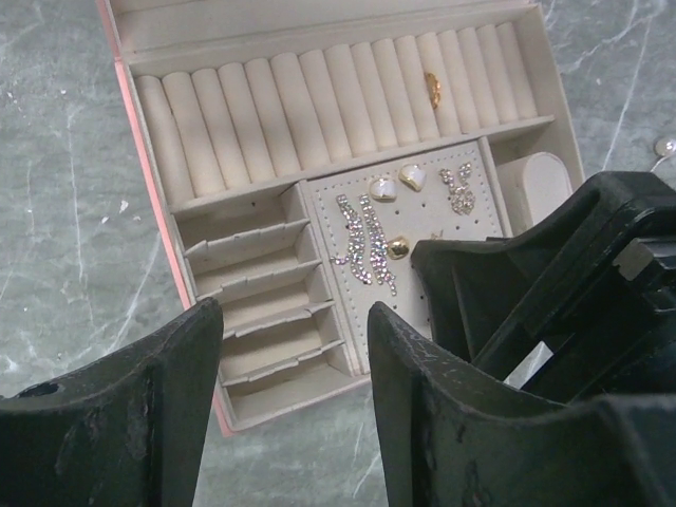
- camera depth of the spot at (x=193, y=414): 11.2 centimetres.
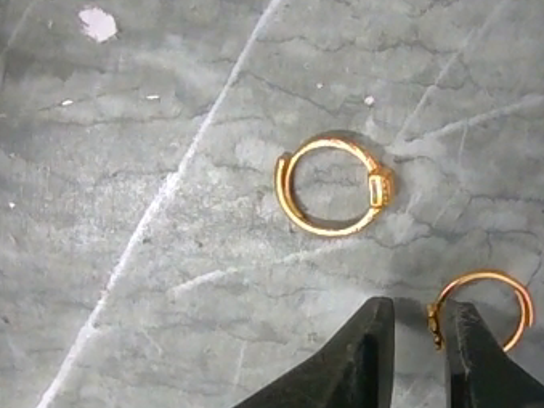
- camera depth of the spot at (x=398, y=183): 14.5 centimetres.
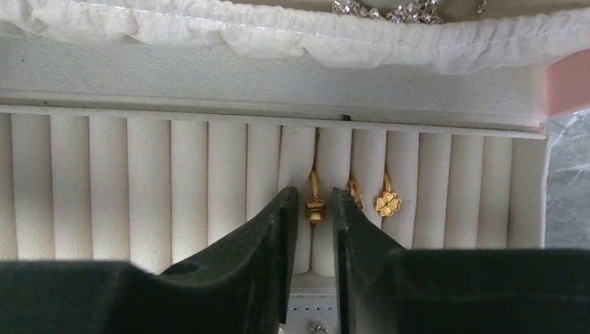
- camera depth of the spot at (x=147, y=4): 8.6 centimetres.
